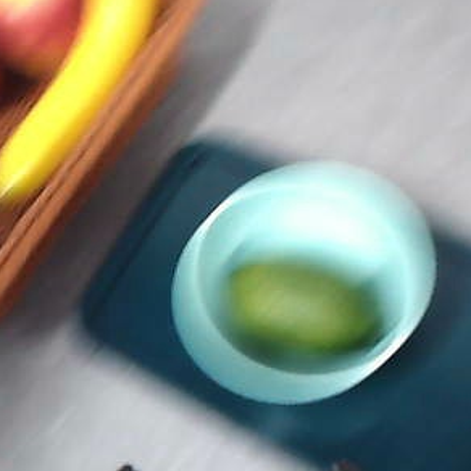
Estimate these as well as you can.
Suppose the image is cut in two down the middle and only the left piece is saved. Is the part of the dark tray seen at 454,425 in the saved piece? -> no
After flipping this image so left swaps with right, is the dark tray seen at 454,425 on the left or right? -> left
